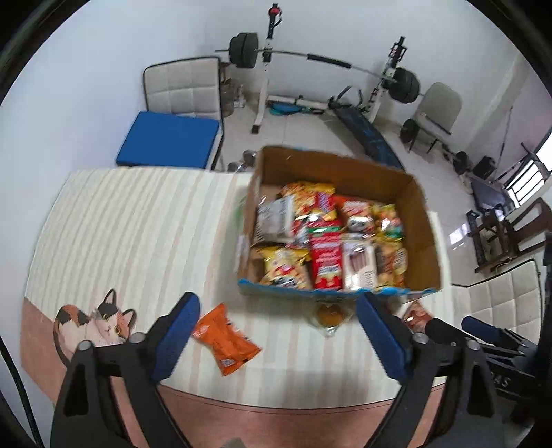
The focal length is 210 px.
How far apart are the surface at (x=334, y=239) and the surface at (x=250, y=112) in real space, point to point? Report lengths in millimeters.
1850 mm
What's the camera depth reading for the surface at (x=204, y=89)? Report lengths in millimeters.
764 mm
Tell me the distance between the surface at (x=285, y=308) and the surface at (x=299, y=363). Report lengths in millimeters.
100 mm
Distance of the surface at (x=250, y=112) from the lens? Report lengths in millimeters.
1766 mm
